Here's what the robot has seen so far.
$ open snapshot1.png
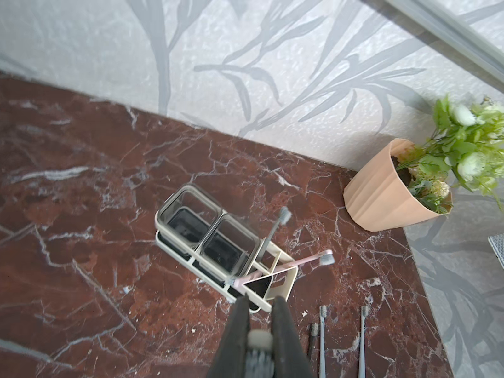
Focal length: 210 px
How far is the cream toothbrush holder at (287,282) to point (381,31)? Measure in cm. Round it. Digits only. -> 46
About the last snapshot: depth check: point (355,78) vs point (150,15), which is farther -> point (355,78)
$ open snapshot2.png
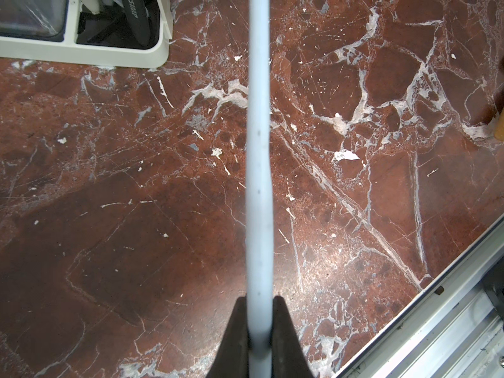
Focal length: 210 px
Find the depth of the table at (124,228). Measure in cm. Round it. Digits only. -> 18
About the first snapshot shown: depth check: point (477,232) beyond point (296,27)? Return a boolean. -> true
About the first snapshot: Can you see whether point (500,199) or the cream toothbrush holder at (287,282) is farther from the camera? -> point (500,199)
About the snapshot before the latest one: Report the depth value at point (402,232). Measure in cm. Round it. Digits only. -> 65
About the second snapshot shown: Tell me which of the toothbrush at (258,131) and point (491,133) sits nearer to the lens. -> toothbrush at (258,131)
